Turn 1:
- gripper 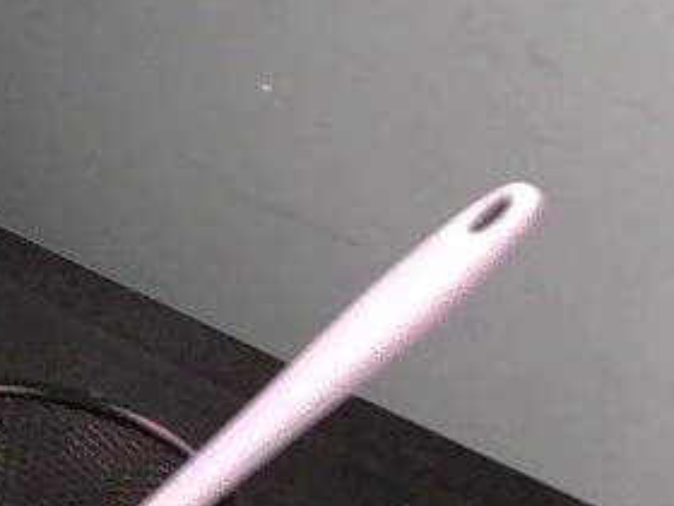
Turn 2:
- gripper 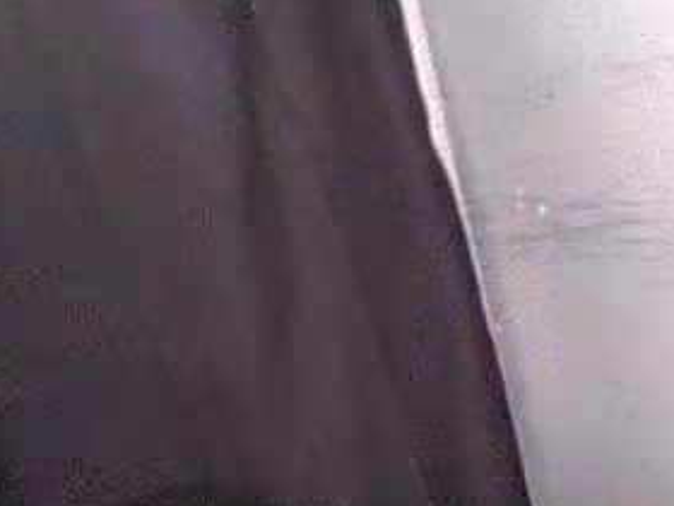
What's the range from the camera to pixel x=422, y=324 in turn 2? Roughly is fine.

91 cm

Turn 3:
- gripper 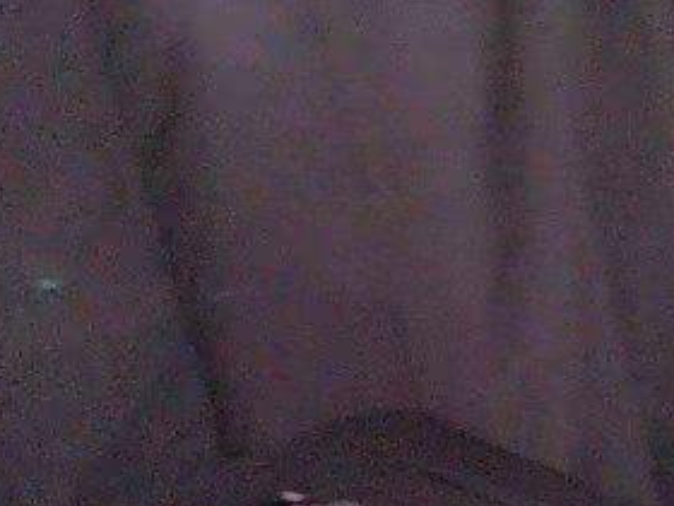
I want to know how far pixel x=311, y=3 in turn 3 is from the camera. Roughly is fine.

80 cm

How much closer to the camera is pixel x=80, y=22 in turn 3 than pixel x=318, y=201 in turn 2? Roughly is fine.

16 cm

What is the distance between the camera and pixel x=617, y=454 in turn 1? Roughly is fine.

73 cm

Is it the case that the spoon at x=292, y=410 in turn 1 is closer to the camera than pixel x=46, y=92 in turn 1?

Yes

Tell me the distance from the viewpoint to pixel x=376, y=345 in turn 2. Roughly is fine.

93 cm

